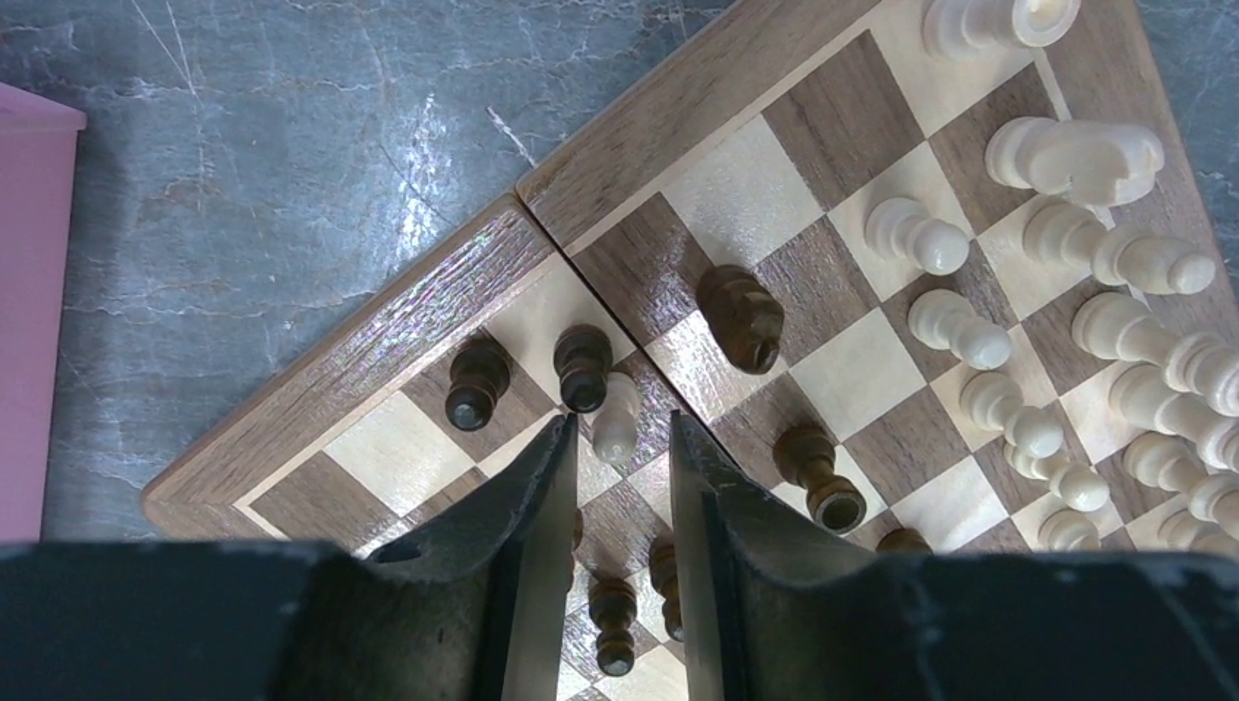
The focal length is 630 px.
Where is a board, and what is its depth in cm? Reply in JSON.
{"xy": [798, 120], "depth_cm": 15.0}
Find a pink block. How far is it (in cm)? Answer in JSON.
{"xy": [40, 124], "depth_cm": 14.7}
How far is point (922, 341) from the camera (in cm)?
17.3
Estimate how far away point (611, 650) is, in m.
0.18
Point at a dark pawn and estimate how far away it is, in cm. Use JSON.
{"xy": [741, 313], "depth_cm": 13.4}
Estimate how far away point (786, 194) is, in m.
0.16
